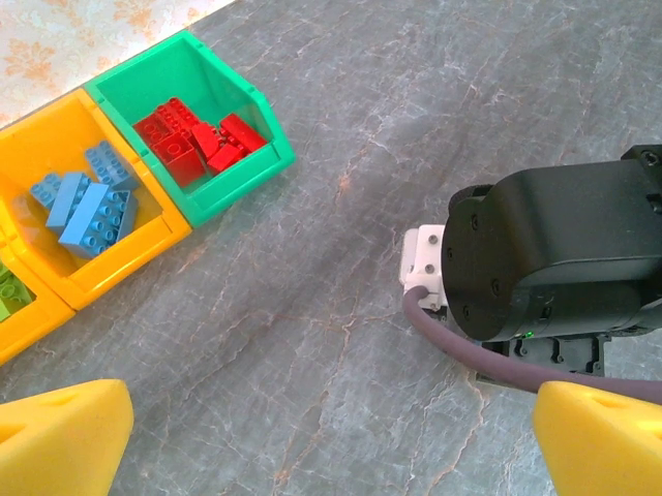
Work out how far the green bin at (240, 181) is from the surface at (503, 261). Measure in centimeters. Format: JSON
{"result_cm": 29.1}

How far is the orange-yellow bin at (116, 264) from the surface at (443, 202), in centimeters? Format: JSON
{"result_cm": 30.8}

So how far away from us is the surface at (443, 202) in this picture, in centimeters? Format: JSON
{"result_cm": 40.1}

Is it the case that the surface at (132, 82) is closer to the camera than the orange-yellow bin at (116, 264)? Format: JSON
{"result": false}

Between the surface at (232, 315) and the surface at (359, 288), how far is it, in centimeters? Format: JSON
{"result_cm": 11.7}

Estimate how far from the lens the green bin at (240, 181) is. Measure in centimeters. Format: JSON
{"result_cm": 38.3}

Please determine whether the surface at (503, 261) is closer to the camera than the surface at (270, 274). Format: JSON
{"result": true}

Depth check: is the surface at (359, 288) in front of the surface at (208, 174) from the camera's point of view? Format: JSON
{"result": true}

